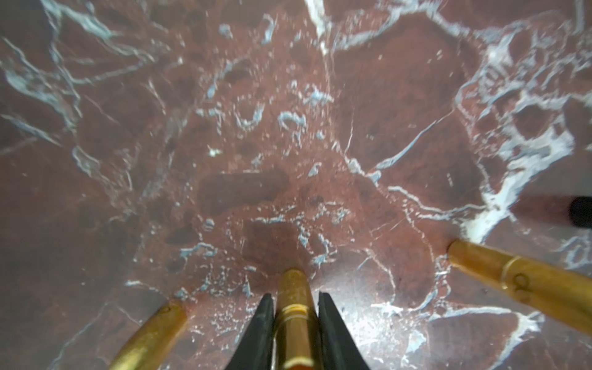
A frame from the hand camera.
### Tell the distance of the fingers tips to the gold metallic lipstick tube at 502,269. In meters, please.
0.10 meters away.

